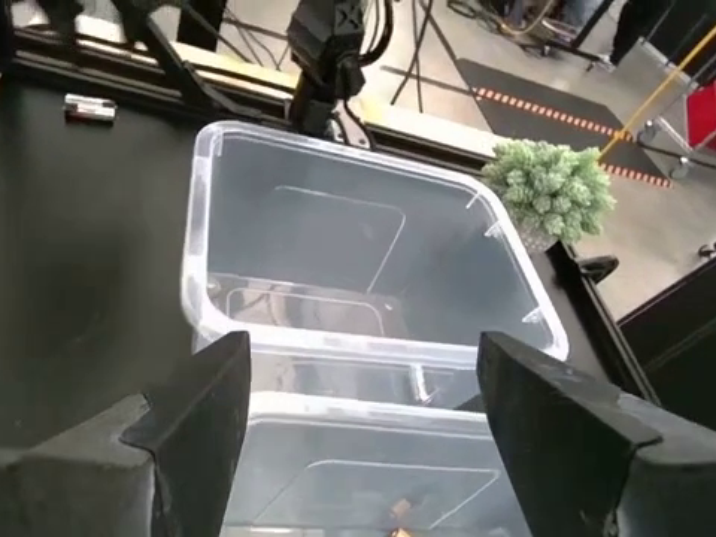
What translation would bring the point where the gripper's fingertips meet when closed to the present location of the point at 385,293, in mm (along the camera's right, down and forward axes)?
(25, 5, 375)

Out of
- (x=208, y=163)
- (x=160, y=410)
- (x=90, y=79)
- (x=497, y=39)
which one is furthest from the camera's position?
(x=497, y=39)

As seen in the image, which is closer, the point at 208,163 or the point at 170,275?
the point at 208,163

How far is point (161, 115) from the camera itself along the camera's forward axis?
56.7 cm

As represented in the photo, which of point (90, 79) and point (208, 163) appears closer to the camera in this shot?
point (208, 163)

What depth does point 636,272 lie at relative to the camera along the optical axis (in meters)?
2.518

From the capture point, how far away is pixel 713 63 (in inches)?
143.40

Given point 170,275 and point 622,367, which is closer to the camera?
point 170,275

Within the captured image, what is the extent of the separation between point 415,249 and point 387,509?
222 millimetres

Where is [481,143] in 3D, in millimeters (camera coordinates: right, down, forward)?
(195, -201, 800)

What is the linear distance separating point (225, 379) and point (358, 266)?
1.222 ft

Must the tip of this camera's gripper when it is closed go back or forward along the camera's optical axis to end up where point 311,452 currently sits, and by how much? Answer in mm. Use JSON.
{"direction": "forward", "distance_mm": 142}

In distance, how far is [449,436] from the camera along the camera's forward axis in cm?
26.0

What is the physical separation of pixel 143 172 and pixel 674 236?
3.213 metres

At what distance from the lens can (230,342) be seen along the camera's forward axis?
97 mm

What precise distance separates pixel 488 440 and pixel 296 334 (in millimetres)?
120

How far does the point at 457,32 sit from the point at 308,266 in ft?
13.776

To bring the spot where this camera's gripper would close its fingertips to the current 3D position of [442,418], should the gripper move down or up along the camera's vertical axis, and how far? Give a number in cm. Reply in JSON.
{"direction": "down", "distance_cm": 5.9}

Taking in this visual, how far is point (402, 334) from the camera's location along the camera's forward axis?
47.4cm

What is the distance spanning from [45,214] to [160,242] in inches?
4.07

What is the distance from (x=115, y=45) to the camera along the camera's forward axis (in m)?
0.583

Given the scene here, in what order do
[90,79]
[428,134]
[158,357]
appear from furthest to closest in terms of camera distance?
[428,134] > [90,79] > [158,357]

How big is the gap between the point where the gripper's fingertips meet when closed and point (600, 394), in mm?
49

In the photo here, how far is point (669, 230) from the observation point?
3000mm

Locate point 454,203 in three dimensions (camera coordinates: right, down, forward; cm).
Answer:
(8.1, -5.6, 42.5)

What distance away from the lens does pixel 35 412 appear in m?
0.303

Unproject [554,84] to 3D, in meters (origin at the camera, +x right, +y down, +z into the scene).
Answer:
(1.563, -1.484, 4.040)
